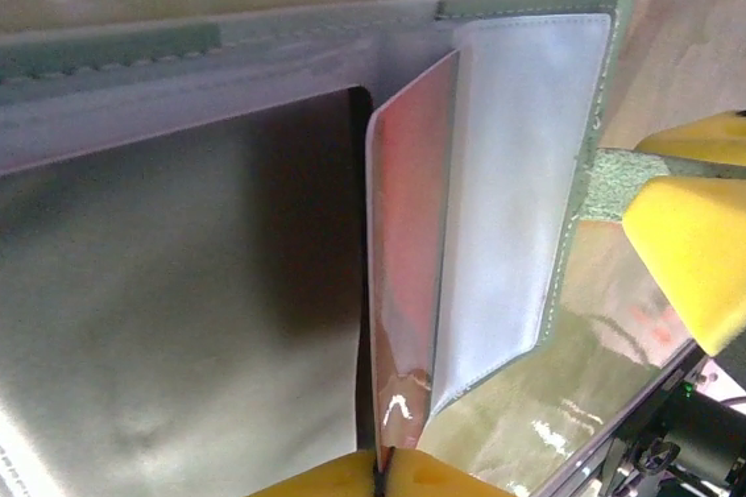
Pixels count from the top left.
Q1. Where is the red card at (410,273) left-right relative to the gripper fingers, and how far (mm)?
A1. 5 mm to the right.

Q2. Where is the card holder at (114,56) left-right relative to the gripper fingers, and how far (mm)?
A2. 31 mm to the left.

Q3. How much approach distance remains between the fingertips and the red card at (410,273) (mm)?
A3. Approximately 22 mm.

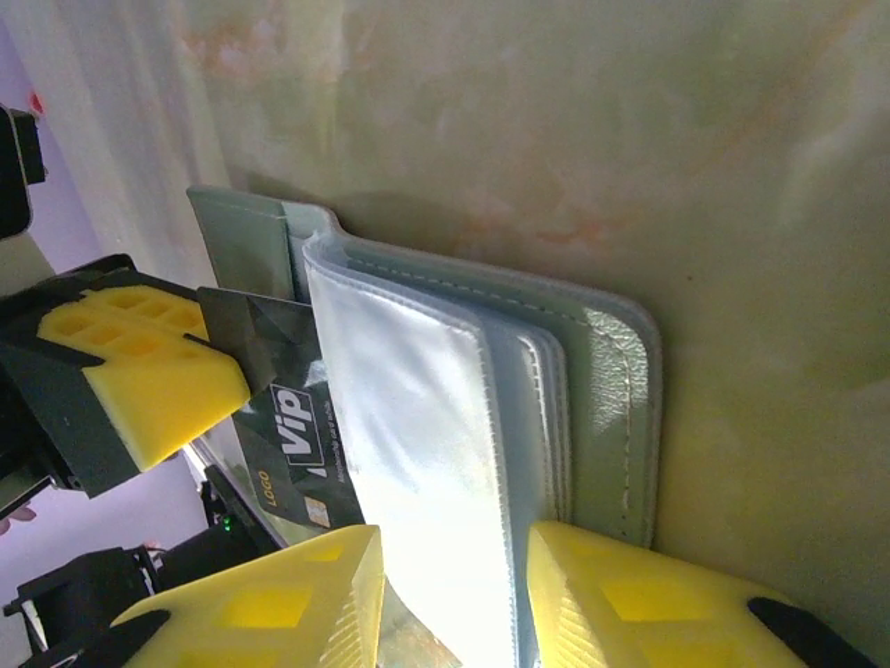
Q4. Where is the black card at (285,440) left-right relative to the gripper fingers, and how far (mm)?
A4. 51 mm to the left.

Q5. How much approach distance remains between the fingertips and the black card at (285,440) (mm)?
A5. Approximately 66 mm.

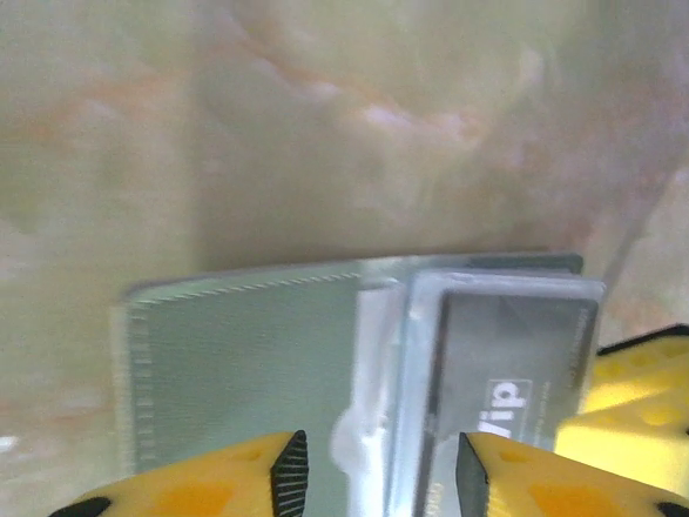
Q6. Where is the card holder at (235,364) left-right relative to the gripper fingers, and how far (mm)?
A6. 36 mm to the left.

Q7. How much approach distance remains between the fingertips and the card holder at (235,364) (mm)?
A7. Approximately 19 mm.

